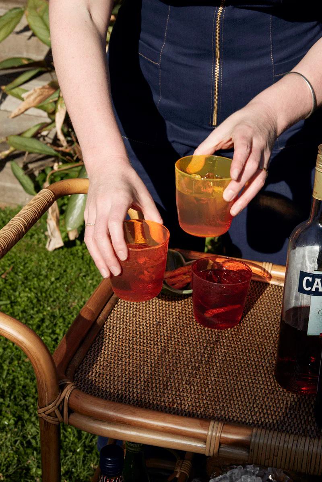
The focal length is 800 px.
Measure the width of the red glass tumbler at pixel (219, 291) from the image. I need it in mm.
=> Roughly 74 mm
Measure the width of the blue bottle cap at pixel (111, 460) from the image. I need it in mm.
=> Roughly 30 mm
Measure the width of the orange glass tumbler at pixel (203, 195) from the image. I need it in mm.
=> Roughly 72 mm
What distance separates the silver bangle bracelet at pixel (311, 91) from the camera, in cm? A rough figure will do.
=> Roughly 108 cm
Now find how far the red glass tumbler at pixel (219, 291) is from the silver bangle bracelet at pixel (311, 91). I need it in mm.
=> Roughly 298 mm
